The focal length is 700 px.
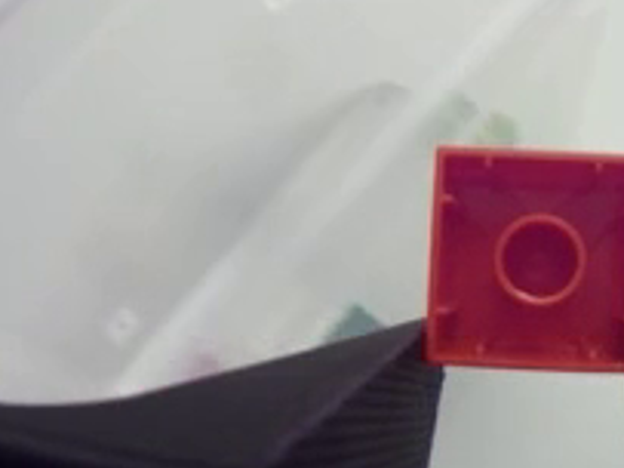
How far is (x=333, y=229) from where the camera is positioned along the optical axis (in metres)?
0.138

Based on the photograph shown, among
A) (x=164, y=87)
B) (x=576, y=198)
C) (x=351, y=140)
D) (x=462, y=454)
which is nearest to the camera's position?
(x=576, y=198)

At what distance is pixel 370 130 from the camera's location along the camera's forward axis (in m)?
0.370

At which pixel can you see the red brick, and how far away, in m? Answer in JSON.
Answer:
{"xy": [539, 263], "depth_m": 0.098}

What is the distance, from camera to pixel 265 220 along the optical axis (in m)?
0.368

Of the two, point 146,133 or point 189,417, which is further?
point 146,133

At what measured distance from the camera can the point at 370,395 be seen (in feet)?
0.243

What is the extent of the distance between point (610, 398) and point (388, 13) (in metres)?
0.218

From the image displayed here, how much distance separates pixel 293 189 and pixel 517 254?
275 millimetres

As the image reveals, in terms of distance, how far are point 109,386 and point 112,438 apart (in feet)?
1.063

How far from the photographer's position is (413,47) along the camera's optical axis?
14.64 inches

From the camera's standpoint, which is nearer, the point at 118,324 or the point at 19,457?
the point at 19,457

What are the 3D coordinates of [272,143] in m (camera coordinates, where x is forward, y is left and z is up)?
(0.391, 0.023, 0.050)

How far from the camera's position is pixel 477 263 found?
101mm

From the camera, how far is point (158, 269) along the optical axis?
0.379 meters

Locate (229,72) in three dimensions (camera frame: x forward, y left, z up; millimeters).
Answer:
(317, 40, 72)

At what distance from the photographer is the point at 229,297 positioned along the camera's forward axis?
13.90 inches

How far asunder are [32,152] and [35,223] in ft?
0.106
